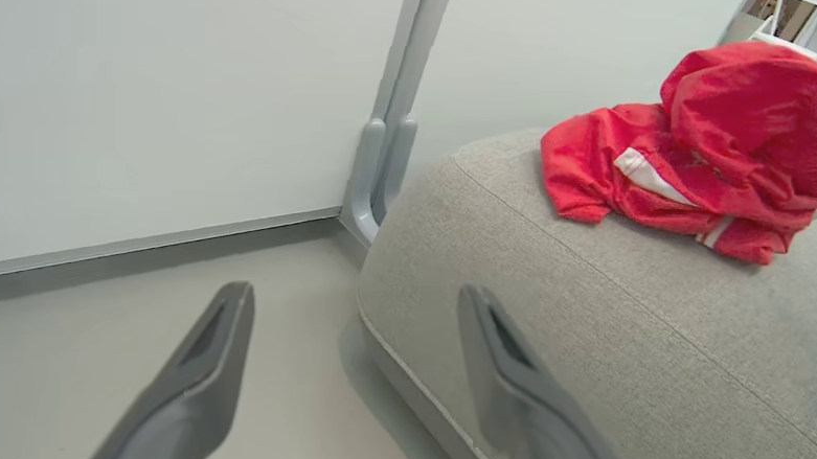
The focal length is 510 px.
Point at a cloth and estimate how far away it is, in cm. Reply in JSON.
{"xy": [722, 161], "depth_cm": 37.5}
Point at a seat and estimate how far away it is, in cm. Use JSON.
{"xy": [787, 389], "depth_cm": 33.0}
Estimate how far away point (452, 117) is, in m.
0.864
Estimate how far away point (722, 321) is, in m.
0.362
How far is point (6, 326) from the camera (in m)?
0.602
